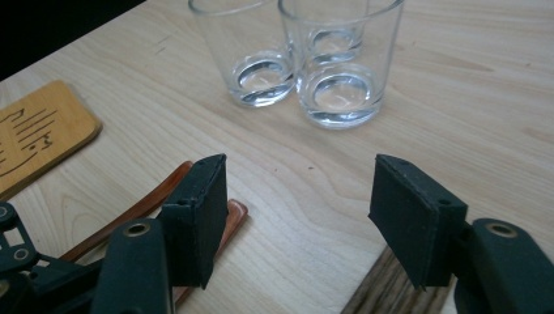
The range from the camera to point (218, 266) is 16.5 cm.
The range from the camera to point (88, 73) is 34.3 cm.
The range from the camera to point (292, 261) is 15.9 cm.
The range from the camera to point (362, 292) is 13.9 cm.
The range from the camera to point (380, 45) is 16.2 cm.
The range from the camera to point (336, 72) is 17.5 cm.
